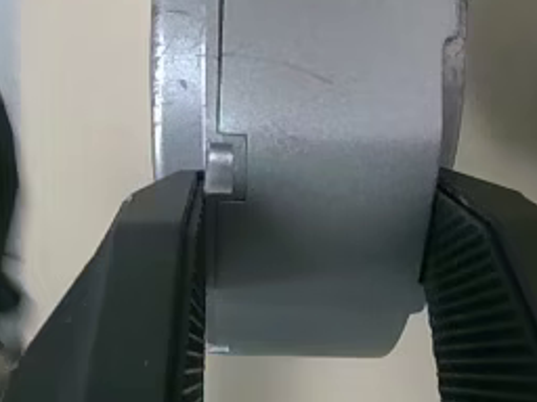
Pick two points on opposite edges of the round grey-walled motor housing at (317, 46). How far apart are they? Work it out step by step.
Real size ≈ 3.5 cm
Endpoints: (151, 43), (461, 50)
Size in pixels = sqrt((461 - 151)^2 + (50 - 43)^2) = 310 px
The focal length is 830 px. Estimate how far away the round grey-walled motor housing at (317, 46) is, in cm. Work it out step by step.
Distance from the camera = focal length * real size / size in pixels = 830 * 3.5 / 310 = 9.4 cm
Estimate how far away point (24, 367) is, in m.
0.066
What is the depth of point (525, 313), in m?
0.069
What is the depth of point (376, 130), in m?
0.088
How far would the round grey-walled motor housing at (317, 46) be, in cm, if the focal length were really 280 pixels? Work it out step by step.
Distance from the camera = focal length * real size / size in pixels = 280 * 3.5 / 310 = 3.2 cm
